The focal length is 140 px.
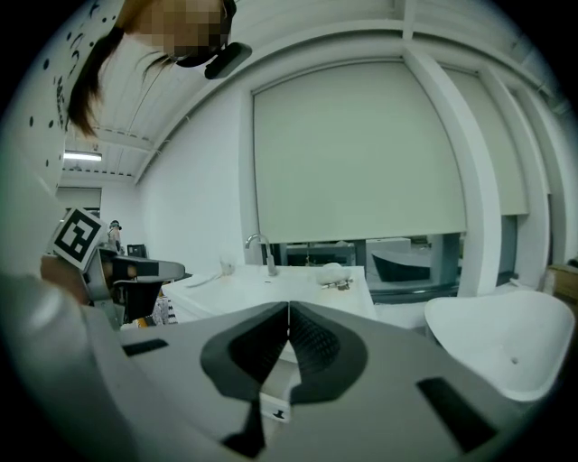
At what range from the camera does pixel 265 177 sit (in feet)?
3.45

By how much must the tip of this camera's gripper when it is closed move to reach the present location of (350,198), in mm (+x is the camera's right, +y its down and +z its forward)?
(390, -267, 717)

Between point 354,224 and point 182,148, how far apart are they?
82.32 inches

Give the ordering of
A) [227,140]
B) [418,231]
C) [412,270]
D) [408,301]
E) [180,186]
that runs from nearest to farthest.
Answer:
[418,231], [408,301], [227,140], [412,270], [180,186]

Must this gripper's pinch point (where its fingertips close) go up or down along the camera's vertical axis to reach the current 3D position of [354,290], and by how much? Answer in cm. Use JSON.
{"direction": "down", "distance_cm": 19.4}

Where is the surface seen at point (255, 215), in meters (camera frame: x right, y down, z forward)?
(-0.299, -0.141, 1.099)

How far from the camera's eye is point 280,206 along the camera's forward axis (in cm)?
101.7

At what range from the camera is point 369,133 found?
2.403ft

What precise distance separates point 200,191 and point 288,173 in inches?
34.06

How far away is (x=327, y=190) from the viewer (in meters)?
0.88

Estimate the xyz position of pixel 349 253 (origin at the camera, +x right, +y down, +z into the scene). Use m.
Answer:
(0.609, 0.221, 1.368)

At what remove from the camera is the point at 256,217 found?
3.622 ft

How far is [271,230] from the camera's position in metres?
1.06

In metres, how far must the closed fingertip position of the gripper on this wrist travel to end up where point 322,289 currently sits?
0.54

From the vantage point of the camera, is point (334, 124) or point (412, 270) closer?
point (334, 124)

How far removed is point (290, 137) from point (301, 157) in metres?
0.21

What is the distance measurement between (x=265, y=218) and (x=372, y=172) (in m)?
0.84

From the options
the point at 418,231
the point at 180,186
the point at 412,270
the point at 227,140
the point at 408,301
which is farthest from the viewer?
the point at 180,186

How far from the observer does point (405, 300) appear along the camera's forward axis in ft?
2.57

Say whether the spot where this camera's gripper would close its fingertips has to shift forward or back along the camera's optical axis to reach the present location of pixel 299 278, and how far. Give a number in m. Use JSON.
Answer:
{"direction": "forward", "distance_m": 0.621}

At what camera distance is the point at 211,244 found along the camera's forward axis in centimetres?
109.4

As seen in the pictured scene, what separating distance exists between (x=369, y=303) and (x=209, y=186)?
1.35 meters

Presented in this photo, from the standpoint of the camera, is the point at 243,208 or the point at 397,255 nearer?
the point at 243,208

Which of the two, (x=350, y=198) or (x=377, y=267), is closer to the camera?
(x=350, y=198)

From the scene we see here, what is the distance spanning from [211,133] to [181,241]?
1.22m

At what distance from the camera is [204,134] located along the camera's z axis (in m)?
1.10

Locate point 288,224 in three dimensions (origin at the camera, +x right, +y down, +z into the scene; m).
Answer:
(-0.020, -0.059, 0.999)
